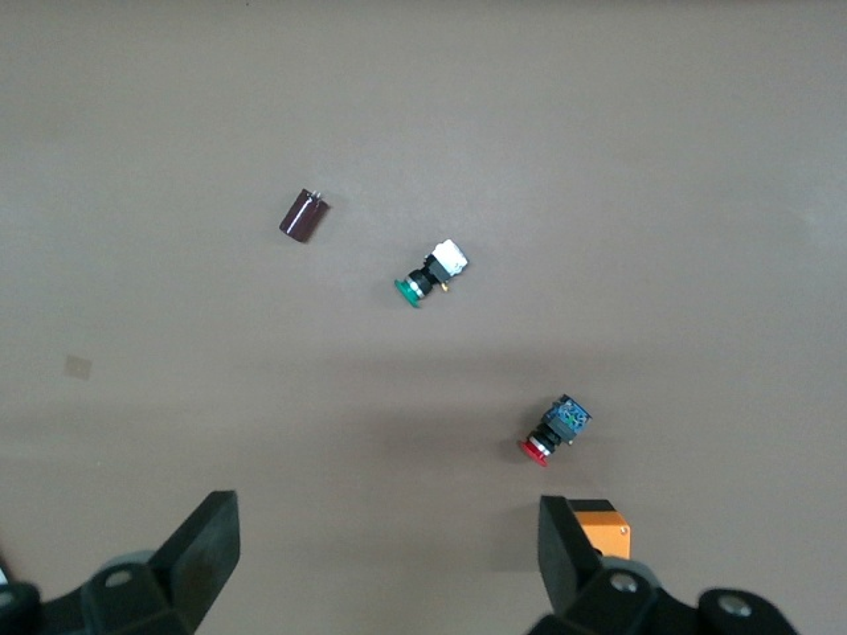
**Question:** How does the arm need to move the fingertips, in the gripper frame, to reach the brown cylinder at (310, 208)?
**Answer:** Left by 10.9 centimetres, up by 13.3 centimetres, forward by 39.7 centimetres

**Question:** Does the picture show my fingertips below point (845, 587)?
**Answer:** No

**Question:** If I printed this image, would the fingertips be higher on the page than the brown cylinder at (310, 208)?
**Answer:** No

